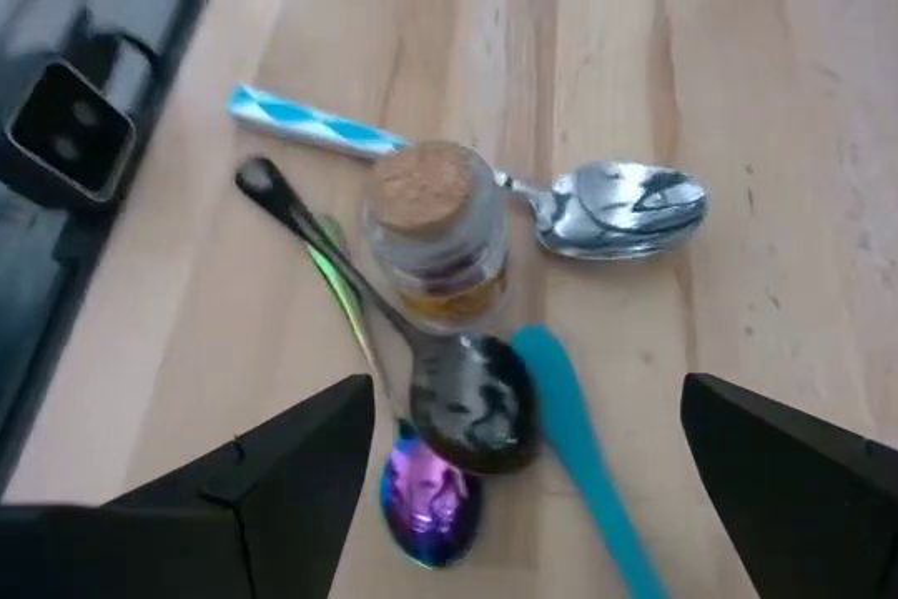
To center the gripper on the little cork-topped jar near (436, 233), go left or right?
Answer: Left.
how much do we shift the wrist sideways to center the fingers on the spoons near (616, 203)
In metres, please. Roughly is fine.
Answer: 0.03 m to the right.
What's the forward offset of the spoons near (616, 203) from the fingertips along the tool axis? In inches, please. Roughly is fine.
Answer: 3 in.
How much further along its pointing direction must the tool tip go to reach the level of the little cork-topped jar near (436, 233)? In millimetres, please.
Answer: 39 mm.
